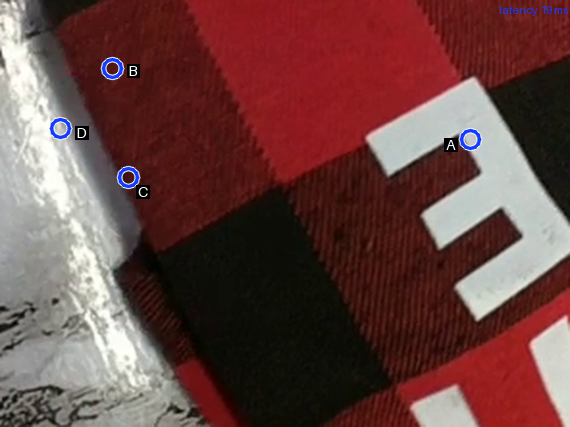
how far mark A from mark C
59 millimetres

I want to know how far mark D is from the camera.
115 millimetres

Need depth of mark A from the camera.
109 millimetres

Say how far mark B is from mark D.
17 millimetres

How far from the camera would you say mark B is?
107 millimetres

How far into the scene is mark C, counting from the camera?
108 millimetres

